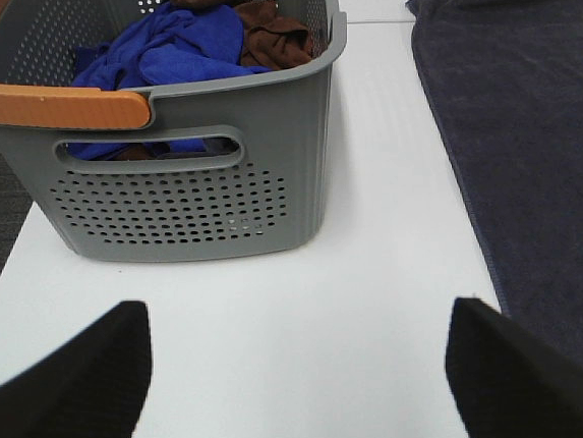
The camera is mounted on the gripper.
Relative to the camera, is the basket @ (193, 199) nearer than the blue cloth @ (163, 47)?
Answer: Yes.
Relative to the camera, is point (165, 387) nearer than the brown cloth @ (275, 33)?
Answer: Yes.
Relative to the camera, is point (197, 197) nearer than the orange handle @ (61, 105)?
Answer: No.
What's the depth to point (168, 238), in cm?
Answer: 40.8 centimetres.
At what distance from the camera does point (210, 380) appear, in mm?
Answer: 374 millimetres.
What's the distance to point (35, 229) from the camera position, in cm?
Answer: 46.9 centimetres.
